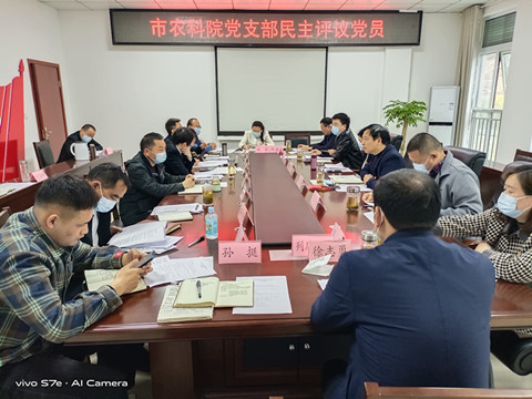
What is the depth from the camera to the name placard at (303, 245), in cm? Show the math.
Opposite edges: (291, 239), (333, 239)
Actual size across the view ≈ 20.9 cm
Size in the image = 333 - 291 = 42 px
Focal length ≈ 380 px
Depth = focal length × actual size / size in the image = 380 × 20.9 / 42 = 189.1 cm
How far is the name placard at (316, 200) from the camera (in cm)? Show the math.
Opposite edges: (311, 193), (317, 210)
Actual size across the view ≈ 12.4 cm
Size in the image = √((317 - 311)² + (210 - 193)²) = 18 px
Depth = focal length × actual size / size in the image = 380 × 12.4 / 18 = 261.8 cm
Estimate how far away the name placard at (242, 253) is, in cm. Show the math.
Opposite edges: (218, 253), (261, 251)
Actual size across the view ≈ 20.3 cm
Size in the image = √((261 - 218)² + (253 - 251)²) = 43 px
Depth = focal length × actual size / size in the image = 380 × 20.3 / 43 = 179.4 cm
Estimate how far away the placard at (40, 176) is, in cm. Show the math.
Opposite edges: (33, 178), (45, 172)
Actual size across the view ≈ 13.7 cm
Size in the image = √((45 - 33)² + (178 - 172)²) = 13 px
Depth = focal length × actual size / size in the image = 380 × 13.7 / 13 = 400.5 cm
